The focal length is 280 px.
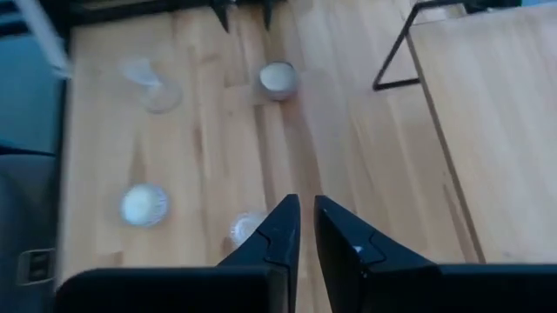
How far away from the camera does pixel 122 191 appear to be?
437mm

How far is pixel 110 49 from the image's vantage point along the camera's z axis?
0.51 meters

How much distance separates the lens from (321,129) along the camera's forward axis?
0.45m

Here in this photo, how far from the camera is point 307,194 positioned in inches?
16.73

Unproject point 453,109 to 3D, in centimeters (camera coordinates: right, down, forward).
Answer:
(18.0, -5.1, 29.7)

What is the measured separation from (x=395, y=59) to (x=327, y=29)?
0.13 metres

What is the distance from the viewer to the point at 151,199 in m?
0.40

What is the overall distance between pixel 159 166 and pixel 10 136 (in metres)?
0.27

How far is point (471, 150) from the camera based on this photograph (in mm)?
285

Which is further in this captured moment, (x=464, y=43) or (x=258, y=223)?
(x=258, y=223)

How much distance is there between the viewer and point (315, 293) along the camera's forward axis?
38.8 centimetres

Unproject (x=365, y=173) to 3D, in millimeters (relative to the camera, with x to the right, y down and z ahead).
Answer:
(125, 25, 430)

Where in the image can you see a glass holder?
(244, 228)

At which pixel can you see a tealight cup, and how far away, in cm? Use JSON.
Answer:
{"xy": [277, 79], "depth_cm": 44.8}

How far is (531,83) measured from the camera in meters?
0.30

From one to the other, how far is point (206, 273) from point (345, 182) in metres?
0.41

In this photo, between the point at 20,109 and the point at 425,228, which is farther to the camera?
the point at 20,109

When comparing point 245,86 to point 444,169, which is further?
point 245,86

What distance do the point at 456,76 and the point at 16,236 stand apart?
592 millimetres
